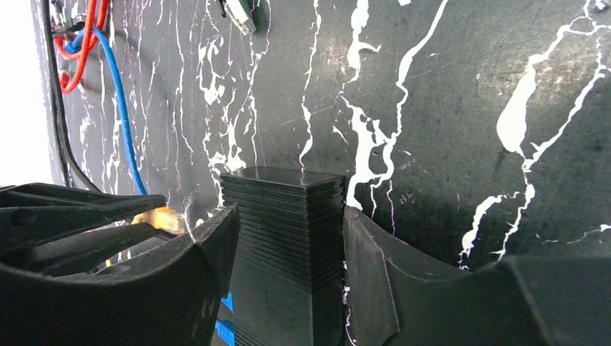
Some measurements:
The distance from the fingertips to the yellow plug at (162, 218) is 3.8 inches.
